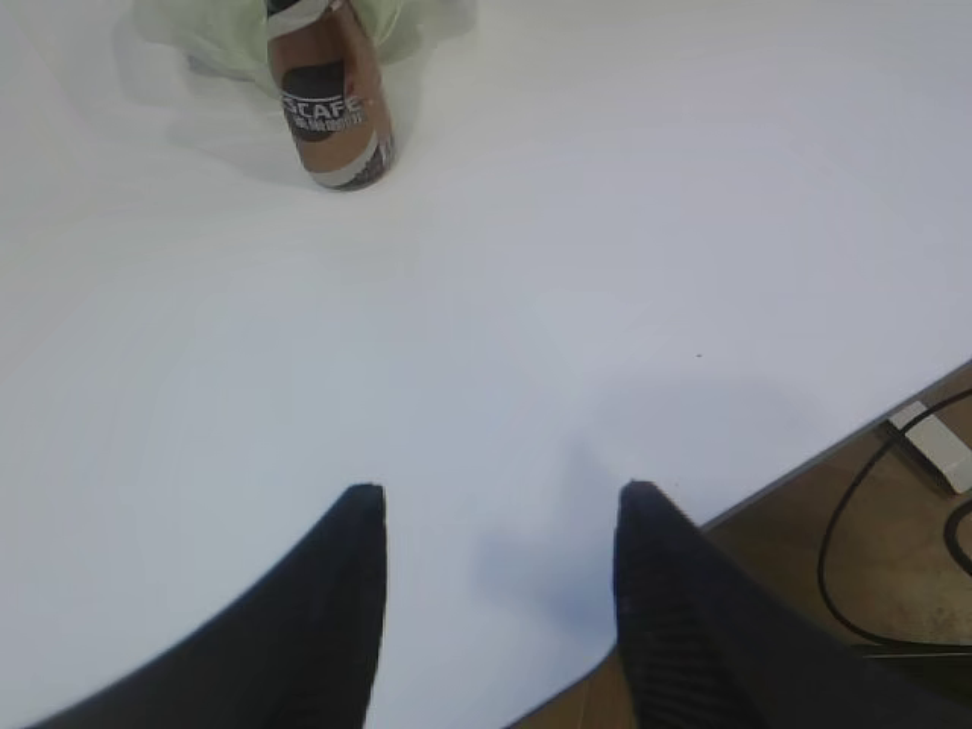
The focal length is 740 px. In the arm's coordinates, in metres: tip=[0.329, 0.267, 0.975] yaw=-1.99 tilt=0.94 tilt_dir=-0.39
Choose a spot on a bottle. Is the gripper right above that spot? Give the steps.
Bottle: pixel (322, 53)
Where the gripper would land: (511, 706)
Gap right in the image ≈ -0.094 m
Gap up in the image ≈ 0.287 m
Image right, in the arm's axes = (cos(yaw), sin(yaw)) = (cos(-1.99), sin(-1.99)) = (-0.407, -0.913)
Image up, in the arm's axes = (-sin(yaw), cos(yaw)) = (0.913, -0.407)
Move = gap right × image right + gap up × image up = -0.094 × (-0.407, -0.913) + 0.287 × (0.913, -0.407) = (0.300, -0.031) m
Target = tip + move = (0.329, 0.267) + (0.300, -0.031) = (0.629, 0.236) m
Length of the move = √(0.300² + (-0.031)²) = 0.302 m
Lined up (within 0.02 m)? 0.302 ≥ 0.02, so no
